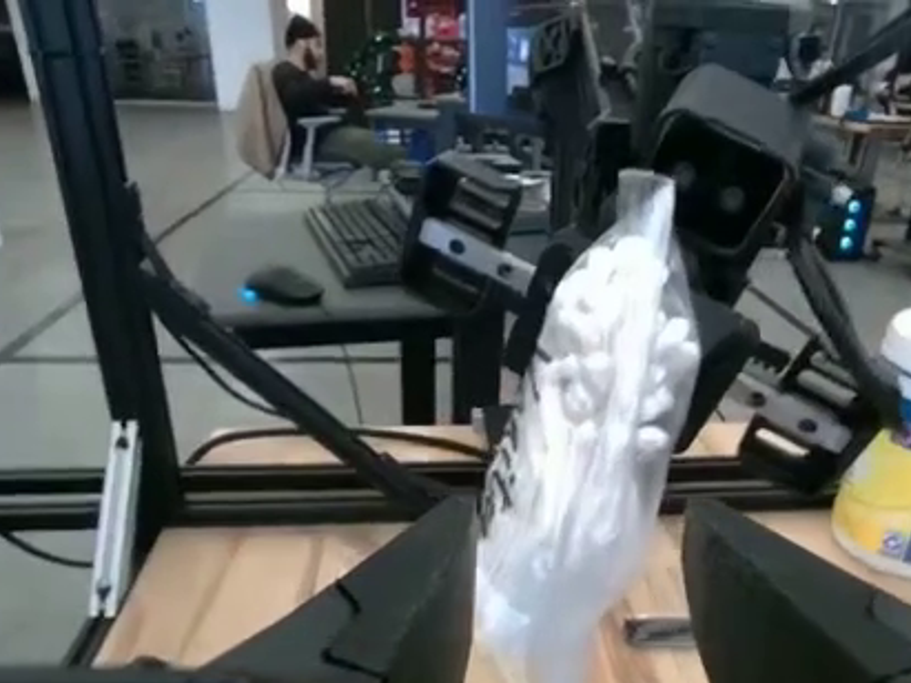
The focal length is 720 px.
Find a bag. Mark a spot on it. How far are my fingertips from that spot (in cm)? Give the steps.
Where the fingertips would meet: at (583, 524), depth ~ 10.9 cm
Bag: at (572, 488), depth ~ 13.7 cm
Ahead = object depth - fingertip depth = 13.7 - 10.9 = 2.8 cm
Right of the fingertips ~ 0.1 cm
Down from the fingertips ~ -0.2 cm
Total distance = sqrt(ahead**2 + right**2 + down**2) = sqrt(2.8**2 + 0.1**2 + (-0.2)**2) = 2.8 cm
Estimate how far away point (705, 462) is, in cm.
73.5
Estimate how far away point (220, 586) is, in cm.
57.0
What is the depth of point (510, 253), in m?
0.277
